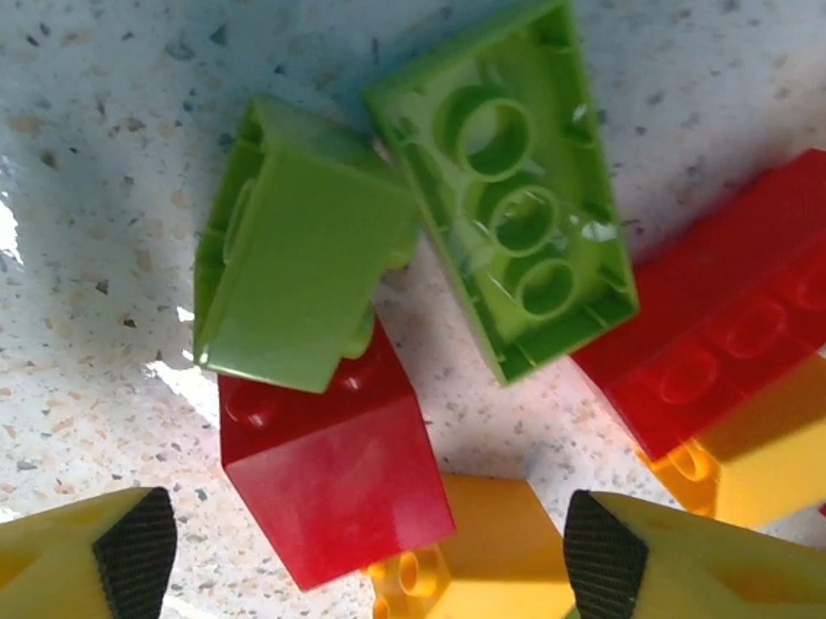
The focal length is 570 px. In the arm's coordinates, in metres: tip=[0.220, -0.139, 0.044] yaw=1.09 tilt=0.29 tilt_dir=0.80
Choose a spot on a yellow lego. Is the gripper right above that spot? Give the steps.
Yellow lego: at (485, 593)
Going straight down, the gripper lands at: (364, 505)
Offset right in the picture: about 0.027 m
Offset up in the picture: about -0.038 m
Picture right, in the arm's axes = (cos(yaw), sin(yaw)) = (cos(1.09), sin(1.09)) = (0.462, 0.887)
Picture up, in the arm's axes = (-sin(yaw), cos(yaw)) = (-0.887, 0.462)
Move = offset right * picture right + offset up * picture up = 0.027 * (0.462, 0.887) + (-0.038) * (-0.887, 0.462) = (0.046, 0.006) m
Target = tip + move = (0.220, -0.139) + (0.046, 0.006) = (0.266, -0.133) m
Length of the move = sqrt(0.046^2 + 0.006^2) = 0.046 m
Lined up (within 0.02 m)? 0.046 >= 0.02, so no
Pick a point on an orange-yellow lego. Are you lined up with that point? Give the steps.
Orange-yellow lego: at (749, 471)
Going straight down, the gripper lands at: (364, 505)
Offset right in the picture: about 0.086 m
Offset up in the picture: about -0.016 m, ignoring height (the point only appears above the landing spot because of the viewpoint)
Picture right, in the arm's axes = (cos(yaw), sin(yaw)) = (cos(1.09), sin(1.09)) = (0.462, 0.887)
Picture up, in the arm's axes = (-sin(yaw), cos(yaw)) = (-0.887, 0.462)
Move = offset right * picture right + offset up * picture up = 0.086 * (0.462, 0.887) + (-0.016) * (-0.887, 0.462) = (0.054, 0.069) m
Target = tip + move = (0.220, -0.139) + (0.054, 0.069) = (0.274, -0.070) m
Length of the move = sqrt(0.054^2 + 0.069^2) = 0.088 m
Lined up (within 0.02 m)? 0.088 >= 0.02, so no
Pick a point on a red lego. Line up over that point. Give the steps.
Red lego: at (733, 297)
Going straight down, the gripper lands at: (364, 505)
Offset right in the picture: about 0.073 m
Offset up in the picture: about 0.025 m
Picture right, in the arm's axes = (cos(yaw), sin(yaw)) = (cos(1.09), sin(1.09)) = (0.462, 0.887)
Picture up, in the arm's axes = (-sin(yaw), cos(yaw)) = (-0.887, 0.462)
Move = offset right * picture right + offset up * picture up = 0.073 * (0.462, 0.887) + 0.025 * (-0.887, 0.462) = (0.012, 0.076) m
Target = tip + move = (0.220, -0.139) + (0.012, 0.076) = (0.232, -0.063) m
Length of the move = sqrt(0.012^2 + 0.076^2) = 0.077 m
Lined up to begin with (within 0.02 m)? 0.077 >= 0.02, so no
